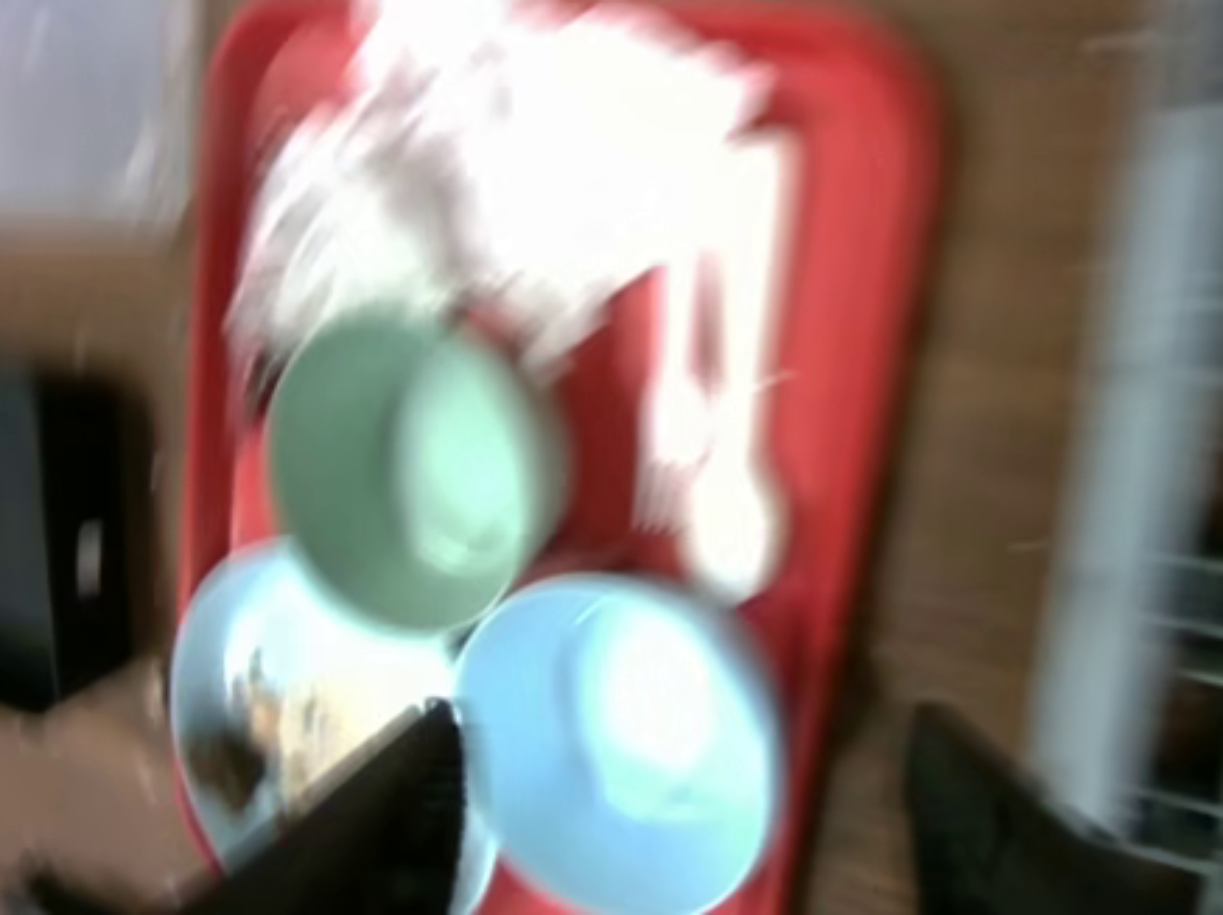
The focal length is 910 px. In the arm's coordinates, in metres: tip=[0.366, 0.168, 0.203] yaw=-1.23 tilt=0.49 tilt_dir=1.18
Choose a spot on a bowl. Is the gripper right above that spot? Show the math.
Bowl: at (415, 437)
Going straight down, the gripper lands at: (931, 454)
Gap right in the picture ≈ -0.204 m
Gap up in the picture ≈ -0.007 m
Picture right, in the arm's axes = (cos(yaw), sin(yaw)) = (cos(-1.23), sin(-1.23)) = (0.334, -0.942)
Picture up, in the arm's axes = (-sin(yaw), cos(yaw)) = (0.942, 0.334)
Move = gap right × picture right + gap up × picture up = -0.204 × (0.334, -0.942) + (-0.007) × (0.942, 0.334) = (-0.075, 0.190) m
New position = tip + move = (0.366, 0.168) + (-0.075, 0.190) = (0.291, 0.358) m
Length of the move = √((-0.075)² + 0.190²) = 0.204 m
Lined up (within 0.02 m)? 0.204 ≥ 0.02, so no
